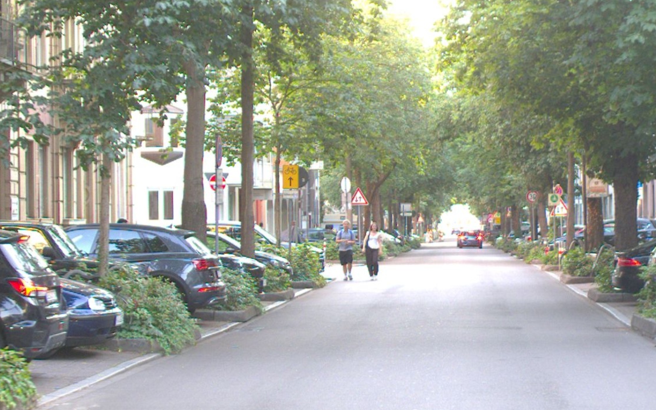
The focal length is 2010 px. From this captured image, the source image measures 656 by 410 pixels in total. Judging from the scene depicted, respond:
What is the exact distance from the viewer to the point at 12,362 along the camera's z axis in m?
17.5

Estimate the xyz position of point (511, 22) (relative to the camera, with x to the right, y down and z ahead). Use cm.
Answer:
(467, -462, 5105)

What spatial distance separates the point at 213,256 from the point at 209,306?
83cm

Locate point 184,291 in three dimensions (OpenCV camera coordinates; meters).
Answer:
(-1.95, 1.17, 27.27)

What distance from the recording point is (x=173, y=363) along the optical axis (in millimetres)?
24424

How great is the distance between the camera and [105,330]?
23.8 metres

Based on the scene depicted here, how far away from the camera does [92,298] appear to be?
934 inches

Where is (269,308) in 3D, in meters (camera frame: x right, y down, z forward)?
(-1.09, 1.89, 36.89)

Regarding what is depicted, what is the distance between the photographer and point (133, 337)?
25523mm

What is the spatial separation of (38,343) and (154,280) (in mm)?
8366

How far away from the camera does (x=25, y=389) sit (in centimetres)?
1737

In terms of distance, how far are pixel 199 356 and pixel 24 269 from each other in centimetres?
550

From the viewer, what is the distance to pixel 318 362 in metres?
24.0

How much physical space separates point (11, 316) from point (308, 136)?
32.4 metres

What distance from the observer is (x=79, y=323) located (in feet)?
68.1

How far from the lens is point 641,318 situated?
34.5 meters
